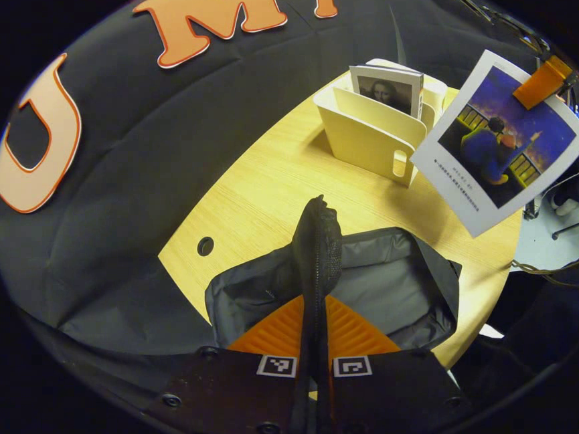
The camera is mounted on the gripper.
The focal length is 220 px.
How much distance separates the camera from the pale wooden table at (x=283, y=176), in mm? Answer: 560
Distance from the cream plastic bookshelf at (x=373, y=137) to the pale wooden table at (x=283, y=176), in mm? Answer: 272
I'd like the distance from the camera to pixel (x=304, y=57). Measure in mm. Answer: 526
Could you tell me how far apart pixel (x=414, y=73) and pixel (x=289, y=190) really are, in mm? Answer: 424
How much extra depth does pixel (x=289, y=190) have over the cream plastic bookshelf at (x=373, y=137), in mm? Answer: 170
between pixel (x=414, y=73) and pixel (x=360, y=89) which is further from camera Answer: pixel (x=360, y=89)
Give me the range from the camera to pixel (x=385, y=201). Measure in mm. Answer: 432
